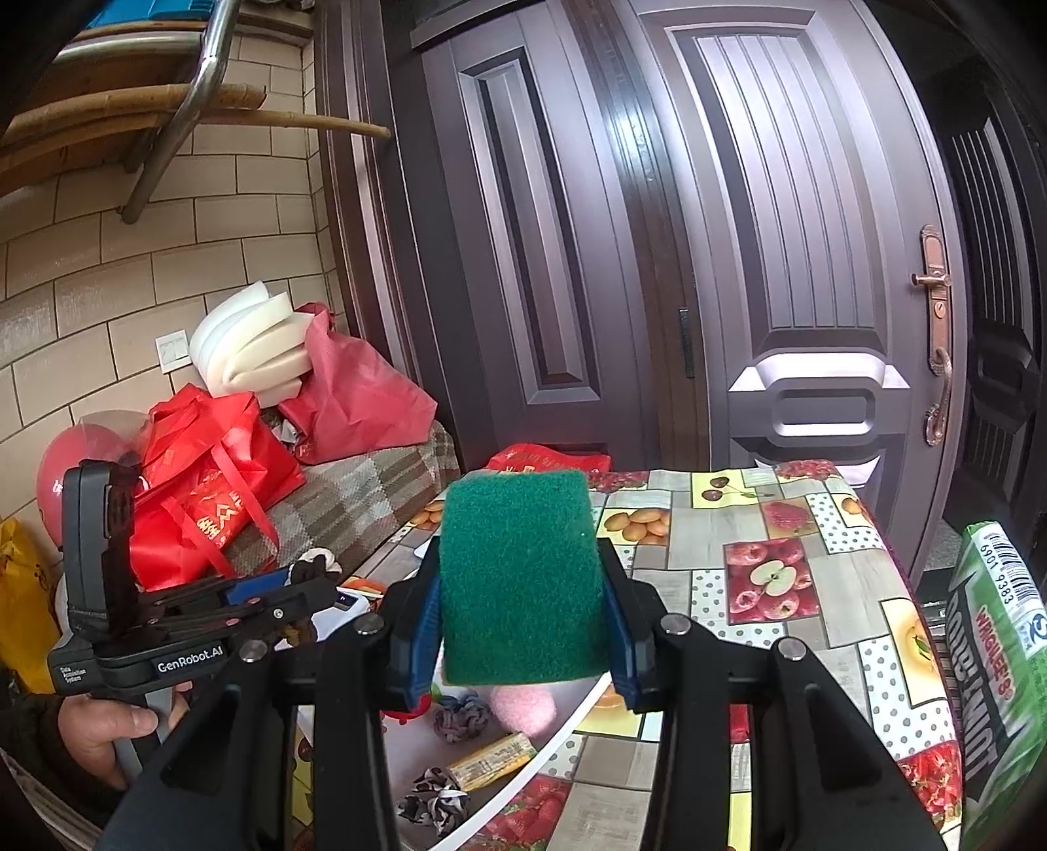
- What's the distance from my viewpoint to the red bag seen at 216,465 (cm)?
= 51.7
- Any idea how wide the green scouring sponge is (cm)?
= 4.0
